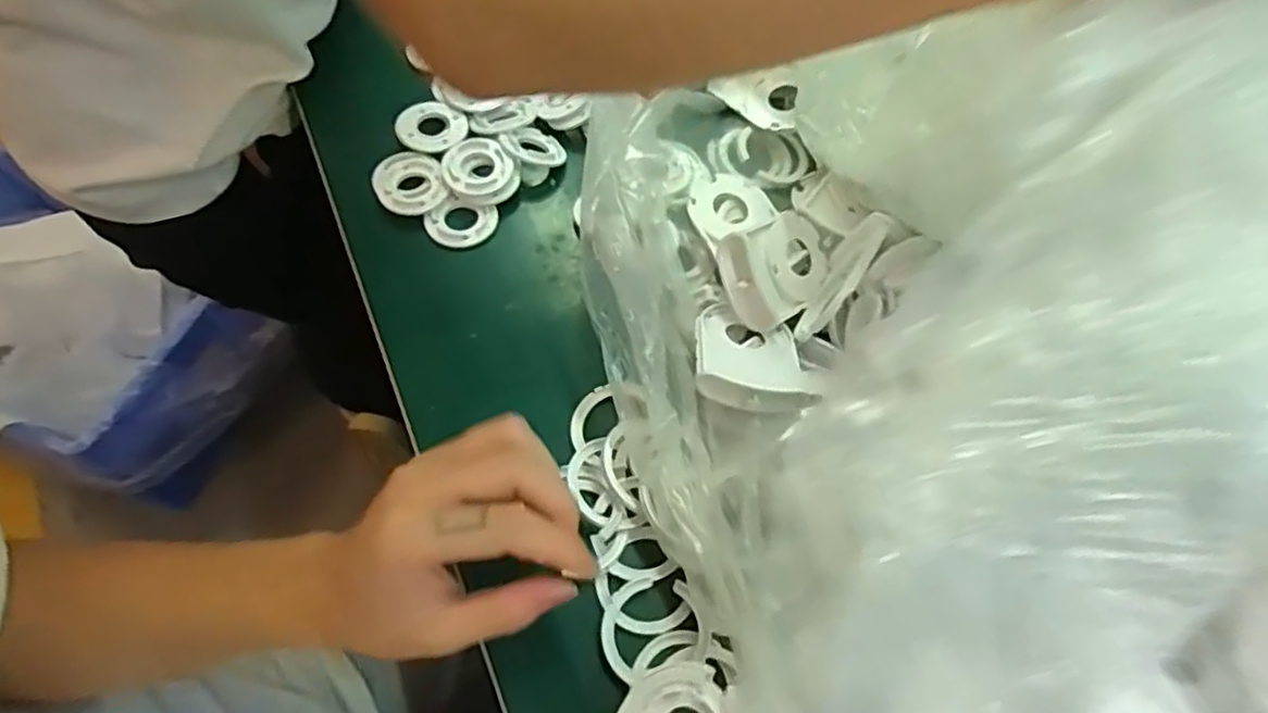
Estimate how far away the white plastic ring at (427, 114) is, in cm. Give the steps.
Opposite edges: (394, 127), (469, 127)
Physical span ~ 5.0 cm
Span in the image = 469 - 394 = 75 px
Focal length ~ 710 px
Depth = focal length * physical span / span in the image = 710 * 5.0 / 75 = 47.3 cm
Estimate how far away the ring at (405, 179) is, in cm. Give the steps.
Opposite edges: (372, 187), (446, 187)
Physical span ~ 4.7 cm
Span in the image = 446 - 372 = 74 px
Depth = focal length * physical span / span in the image = 710 * 4.7 / 74 = 45.1 cm
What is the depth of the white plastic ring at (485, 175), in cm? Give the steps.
Opposite edges: (441, 171), (519, 171)
Physical span ~ 5.0 cm
Span in the image = 519 - 441 = 78 px
Depth = focal length * physical span / span in the image = 710 * 5.0 / 78 = 45.5 cm
